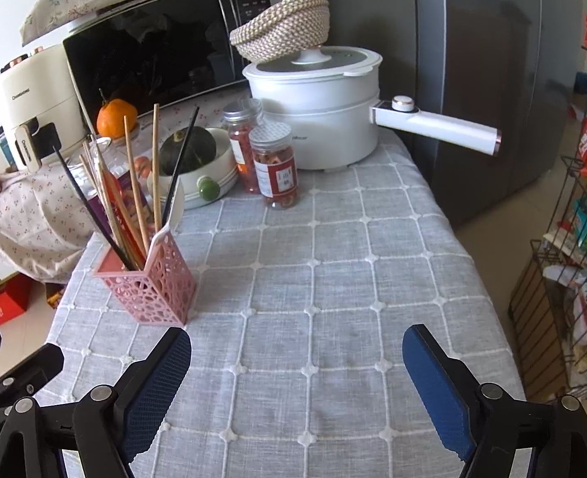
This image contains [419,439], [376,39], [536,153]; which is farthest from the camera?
[536,153]

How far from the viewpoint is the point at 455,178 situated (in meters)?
0.628

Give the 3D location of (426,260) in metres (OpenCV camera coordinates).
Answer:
(0.167, 0.026, 0.351)

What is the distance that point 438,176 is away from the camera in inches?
23.42

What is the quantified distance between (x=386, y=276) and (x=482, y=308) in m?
0.123

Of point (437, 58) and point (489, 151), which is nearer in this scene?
point (489, 151)

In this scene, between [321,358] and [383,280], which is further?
[383,280]

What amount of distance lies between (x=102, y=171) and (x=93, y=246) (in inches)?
9.45

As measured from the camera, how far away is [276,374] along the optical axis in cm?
27.6

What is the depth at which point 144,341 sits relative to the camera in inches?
12.52

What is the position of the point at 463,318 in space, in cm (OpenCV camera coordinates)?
(18.5, 8.6, 28.1)

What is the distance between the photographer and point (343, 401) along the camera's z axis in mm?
246

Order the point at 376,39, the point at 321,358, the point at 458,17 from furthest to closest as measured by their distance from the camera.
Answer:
1. the point at 376,39
2. the point at 458,17
3. the point at 321,358

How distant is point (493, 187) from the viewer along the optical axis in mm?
753

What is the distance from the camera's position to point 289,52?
411mm

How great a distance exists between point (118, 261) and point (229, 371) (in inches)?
7.02

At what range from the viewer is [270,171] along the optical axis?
0.409m

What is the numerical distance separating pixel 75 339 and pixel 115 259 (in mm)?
153

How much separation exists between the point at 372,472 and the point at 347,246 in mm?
270

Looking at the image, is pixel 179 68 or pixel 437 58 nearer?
pixel 437 58

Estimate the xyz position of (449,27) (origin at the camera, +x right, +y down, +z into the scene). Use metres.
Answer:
(0.268, -0.369, 0.375)

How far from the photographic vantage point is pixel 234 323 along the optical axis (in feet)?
1.072

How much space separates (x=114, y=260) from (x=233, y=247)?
6.54 inches
